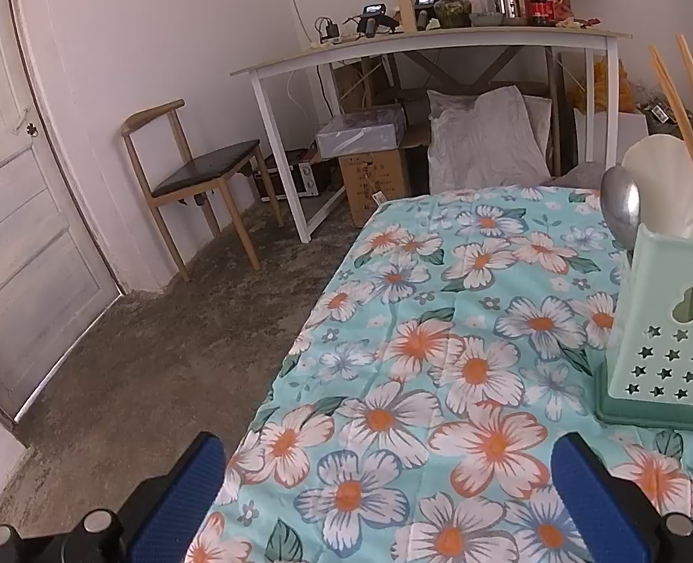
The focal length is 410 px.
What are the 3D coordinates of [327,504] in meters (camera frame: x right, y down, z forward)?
(-0.014, 0.133, 0.218)

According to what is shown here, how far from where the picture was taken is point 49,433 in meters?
1.041

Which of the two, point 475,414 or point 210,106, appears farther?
point 210,106

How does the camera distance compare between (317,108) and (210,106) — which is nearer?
(210,106)

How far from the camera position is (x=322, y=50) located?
43.37 inches

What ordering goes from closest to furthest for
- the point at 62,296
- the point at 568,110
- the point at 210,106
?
the point at 62,296 < the point at 568,110 < the point at 210,106

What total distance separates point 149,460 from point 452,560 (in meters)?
0.972

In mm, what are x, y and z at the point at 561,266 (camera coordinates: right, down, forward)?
(197, -18, 338)

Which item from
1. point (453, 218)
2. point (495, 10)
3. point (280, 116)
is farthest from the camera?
point (280, 116)

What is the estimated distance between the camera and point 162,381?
112.9cm

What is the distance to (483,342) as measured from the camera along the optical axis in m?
0.282

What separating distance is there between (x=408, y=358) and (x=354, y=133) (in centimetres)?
125.9

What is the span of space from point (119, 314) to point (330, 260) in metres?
0.943

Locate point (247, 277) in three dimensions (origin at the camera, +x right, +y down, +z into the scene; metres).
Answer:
(-0.372, -0.021, 1.499)

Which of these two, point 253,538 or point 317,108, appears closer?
point 253,538

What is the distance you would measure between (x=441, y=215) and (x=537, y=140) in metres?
1.337

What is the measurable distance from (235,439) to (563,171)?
1681 millimetres

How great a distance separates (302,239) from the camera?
5.315 ft

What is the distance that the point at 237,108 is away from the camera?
1.936 m

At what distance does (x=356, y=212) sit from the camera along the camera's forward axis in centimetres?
158.7

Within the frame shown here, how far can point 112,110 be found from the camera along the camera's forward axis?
4.312 ft

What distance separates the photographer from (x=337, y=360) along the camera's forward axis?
1.071ft

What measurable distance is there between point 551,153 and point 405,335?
5.261 feet
